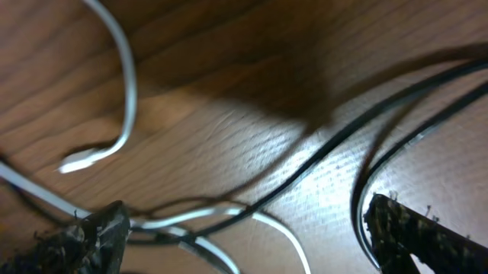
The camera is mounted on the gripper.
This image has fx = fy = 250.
1. For alignment with the small white plug, how should the TCP move sideways and vertically in the tool frame?
Options: left: 4 inches, up: 0 inches | right: 4 inches, up: 0 inches
left: 4 inches, up: 0 inches
2. Tell me how much farther the gripper must advance to line up with the small white plug.
Options: 13 inches | 7 inches | 2 inches | 4 inches
2 inches
